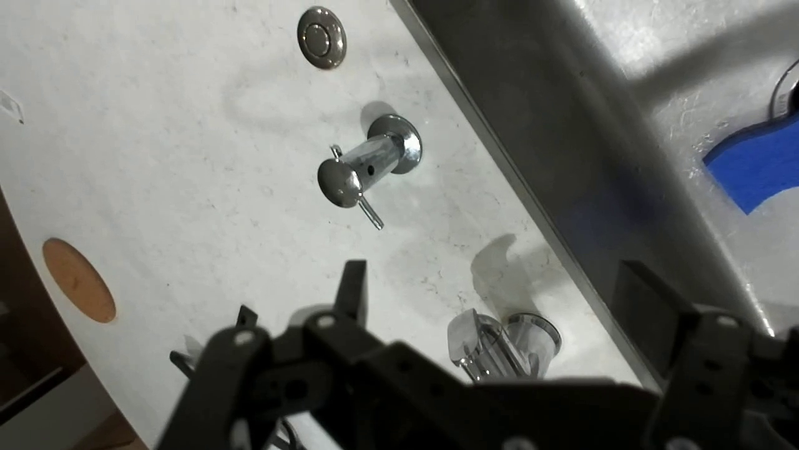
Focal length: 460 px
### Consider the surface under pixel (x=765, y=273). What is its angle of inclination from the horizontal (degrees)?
8°

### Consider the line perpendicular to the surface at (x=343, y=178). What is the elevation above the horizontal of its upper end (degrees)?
77°

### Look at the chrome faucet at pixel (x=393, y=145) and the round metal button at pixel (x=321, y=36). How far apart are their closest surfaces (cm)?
5.3 centimetres

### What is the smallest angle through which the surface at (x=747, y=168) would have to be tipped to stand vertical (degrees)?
88°

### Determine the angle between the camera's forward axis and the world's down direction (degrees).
42°

